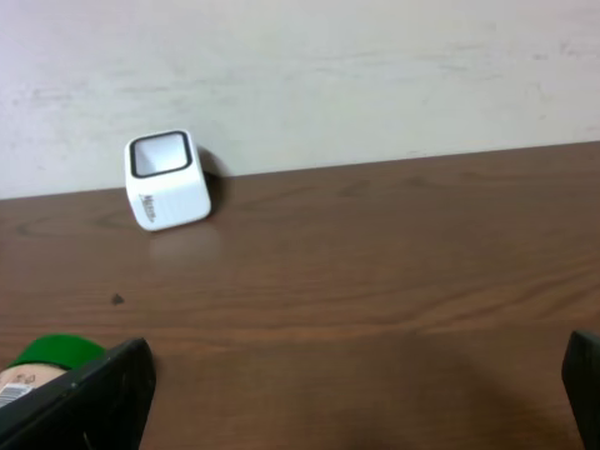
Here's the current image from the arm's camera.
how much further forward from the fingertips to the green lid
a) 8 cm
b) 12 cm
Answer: b
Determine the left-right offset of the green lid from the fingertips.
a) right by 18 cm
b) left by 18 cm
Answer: b
